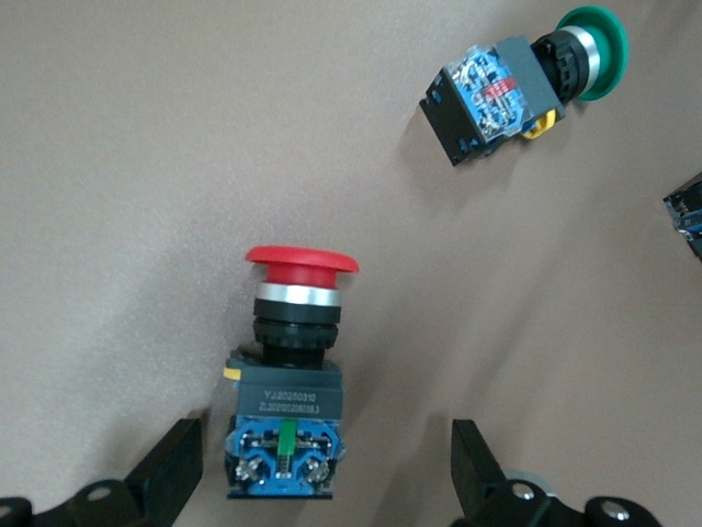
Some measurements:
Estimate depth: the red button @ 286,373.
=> 14.2 cm
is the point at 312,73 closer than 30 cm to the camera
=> yes
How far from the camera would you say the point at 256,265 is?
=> 16.7 cm
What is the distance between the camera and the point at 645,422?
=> 19.6 cm
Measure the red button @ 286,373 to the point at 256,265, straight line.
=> 4.7 cm
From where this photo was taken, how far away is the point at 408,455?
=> 17.1 cm
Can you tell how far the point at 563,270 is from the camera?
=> 19.7 cm
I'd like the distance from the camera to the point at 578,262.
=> 19.9 cm
